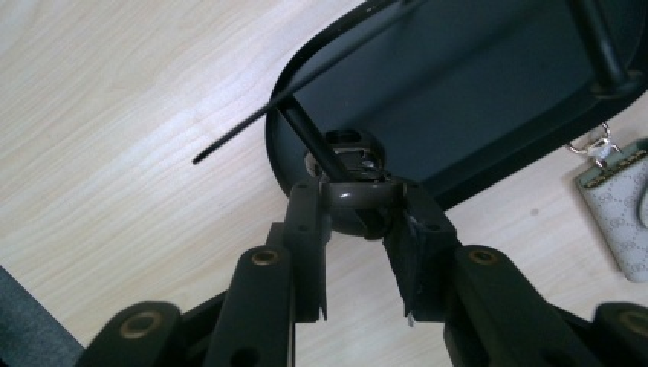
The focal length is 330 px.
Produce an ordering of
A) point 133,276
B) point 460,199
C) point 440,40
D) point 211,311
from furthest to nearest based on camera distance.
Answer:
point 133,276, point 460,199, point 440,40, point 211,311

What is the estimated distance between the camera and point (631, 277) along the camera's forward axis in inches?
10.82

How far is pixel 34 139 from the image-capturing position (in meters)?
0.255

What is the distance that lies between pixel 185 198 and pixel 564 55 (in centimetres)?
31.1

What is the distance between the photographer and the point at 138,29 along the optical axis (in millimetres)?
238

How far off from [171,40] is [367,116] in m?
0.154

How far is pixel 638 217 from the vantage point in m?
0.251

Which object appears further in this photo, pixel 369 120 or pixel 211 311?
pixel 369 120

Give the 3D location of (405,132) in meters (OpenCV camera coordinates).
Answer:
(0.065, -0.039, 0.256)

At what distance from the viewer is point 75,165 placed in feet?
0.856

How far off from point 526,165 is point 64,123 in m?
0.356

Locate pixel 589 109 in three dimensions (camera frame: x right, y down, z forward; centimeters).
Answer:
(20.2, -5.6, 24.8)

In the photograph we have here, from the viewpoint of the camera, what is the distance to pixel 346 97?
0.819 feet

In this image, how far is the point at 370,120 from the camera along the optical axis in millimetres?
254

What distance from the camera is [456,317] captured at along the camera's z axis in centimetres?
7.2

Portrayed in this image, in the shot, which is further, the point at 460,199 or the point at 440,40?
the point at 460,199

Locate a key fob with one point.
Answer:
[352, 150]

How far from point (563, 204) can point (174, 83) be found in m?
0.325

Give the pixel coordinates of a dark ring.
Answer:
[352, 198]
